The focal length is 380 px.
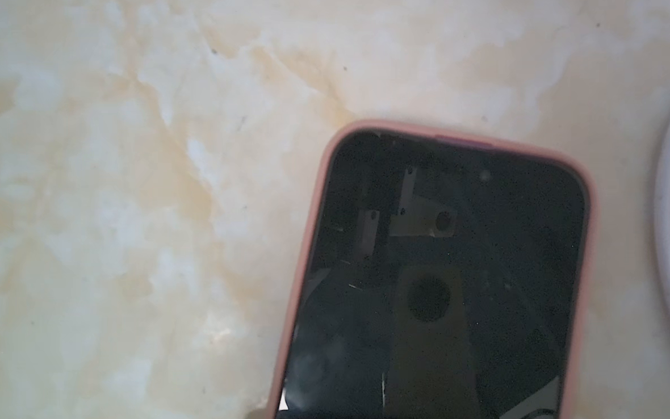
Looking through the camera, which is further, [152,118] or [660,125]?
[152,118]

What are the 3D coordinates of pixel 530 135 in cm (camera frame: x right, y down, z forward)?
(5.9, -2.1, 10.7)

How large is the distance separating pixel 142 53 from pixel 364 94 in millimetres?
74

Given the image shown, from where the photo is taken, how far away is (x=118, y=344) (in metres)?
0.123

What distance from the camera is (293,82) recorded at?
4.99 inches

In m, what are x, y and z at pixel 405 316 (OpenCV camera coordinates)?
(0.019, 0.027, 0.099)

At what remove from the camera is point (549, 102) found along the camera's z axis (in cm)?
10.7

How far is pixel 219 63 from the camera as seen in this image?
13.4cm

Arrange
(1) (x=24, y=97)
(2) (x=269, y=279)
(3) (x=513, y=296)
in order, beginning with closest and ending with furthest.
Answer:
(3) (x=513, y=296), (2) (x=269, y=279), (1) (x=24, y=97)

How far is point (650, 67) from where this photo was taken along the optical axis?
0.103 m

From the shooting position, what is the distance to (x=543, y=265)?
0.307 feet

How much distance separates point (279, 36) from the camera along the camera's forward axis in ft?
0.430

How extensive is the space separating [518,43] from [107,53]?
0.132m

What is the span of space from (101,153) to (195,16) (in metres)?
0.050

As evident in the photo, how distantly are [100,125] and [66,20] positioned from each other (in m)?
0.037

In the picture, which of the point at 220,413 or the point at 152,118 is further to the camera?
the point at 152,118

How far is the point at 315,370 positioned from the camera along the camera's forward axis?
0.102 meters
